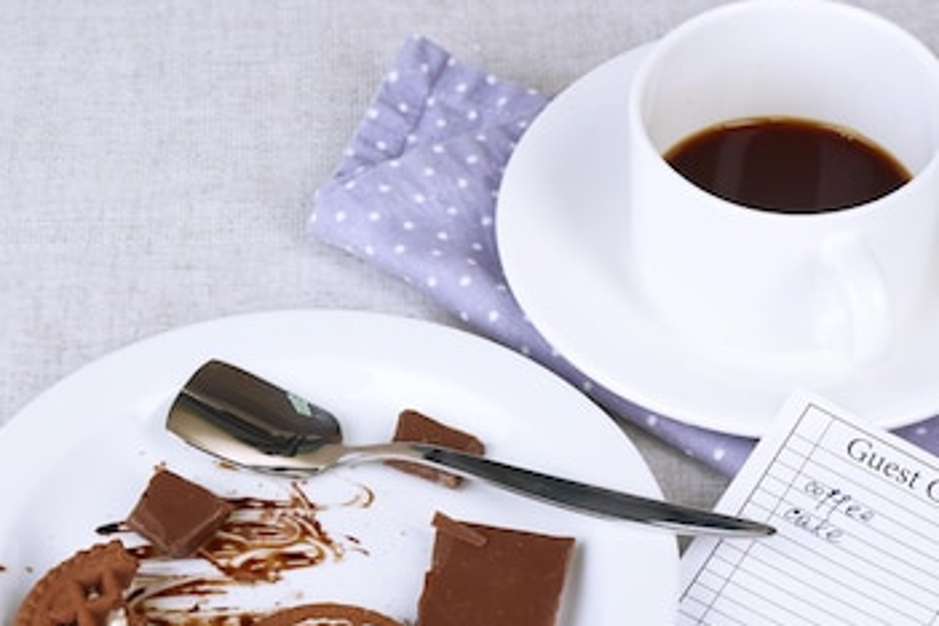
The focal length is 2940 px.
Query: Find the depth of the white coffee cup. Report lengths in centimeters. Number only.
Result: 71.8
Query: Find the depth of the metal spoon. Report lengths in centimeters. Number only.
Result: 73.4
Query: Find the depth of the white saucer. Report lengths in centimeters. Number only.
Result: 74.8
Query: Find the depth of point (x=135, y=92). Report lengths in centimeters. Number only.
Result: 84.7
